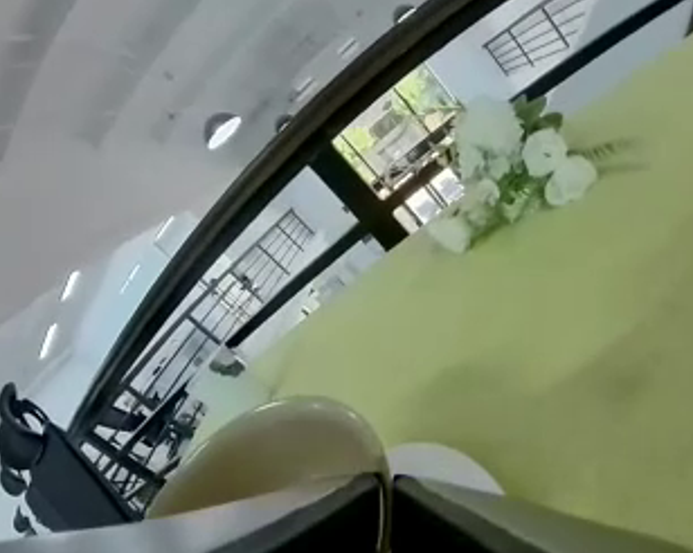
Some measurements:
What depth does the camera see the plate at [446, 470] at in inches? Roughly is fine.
6 inches.

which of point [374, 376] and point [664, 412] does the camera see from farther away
It's point [374, 376].

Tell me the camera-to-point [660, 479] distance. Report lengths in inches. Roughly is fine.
Estimated at 3 inches.

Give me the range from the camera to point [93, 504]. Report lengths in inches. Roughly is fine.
It's roughly 24 inches from the lens.

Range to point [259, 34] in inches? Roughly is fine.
It's roughly 170 inches from the lens.

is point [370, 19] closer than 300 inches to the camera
yep

